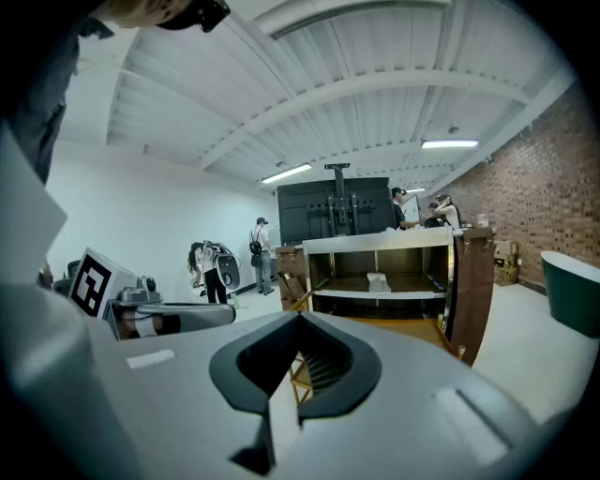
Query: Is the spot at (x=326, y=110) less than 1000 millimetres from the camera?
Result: nope
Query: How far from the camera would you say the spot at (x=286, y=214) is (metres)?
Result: 1.400 metres
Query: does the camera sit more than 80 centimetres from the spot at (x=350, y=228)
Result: yep
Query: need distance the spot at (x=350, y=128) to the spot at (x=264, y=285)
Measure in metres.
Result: 3.505 metres
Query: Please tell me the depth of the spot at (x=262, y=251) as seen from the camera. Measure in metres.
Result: 2.971 metres
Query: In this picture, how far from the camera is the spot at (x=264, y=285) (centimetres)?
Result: 295.0 centimetres
